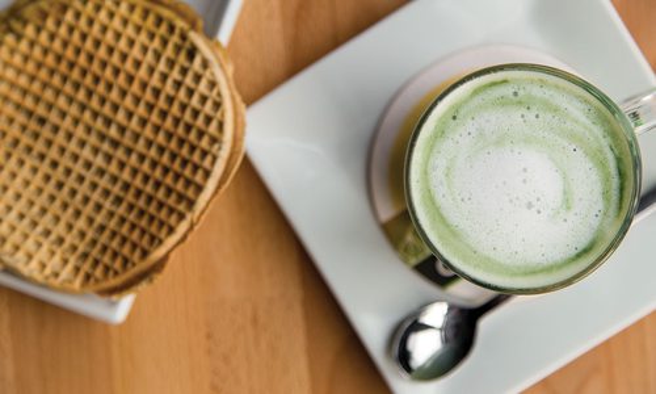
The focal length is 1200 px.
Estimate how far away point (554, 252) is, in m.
0.44
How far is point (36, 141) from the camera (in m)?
0.45
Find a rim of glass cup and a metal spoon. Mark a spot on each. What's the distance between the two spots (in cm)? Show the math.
Rim of glass cup: at (597, 97), depth ≈ 43.2 cm
Metal spoon: at (437, 338), depth ≈ 48.1 cm
Difference in the image plane ≈ 10.6 cm
Depth difference = 48.1 − 43.2 = 4.9 cm
Total distance = √(difference in the image plane² + depth difference²) = √(10.6² + 4.9²) = 11.7 cm
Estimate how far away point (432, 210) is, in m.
0.44
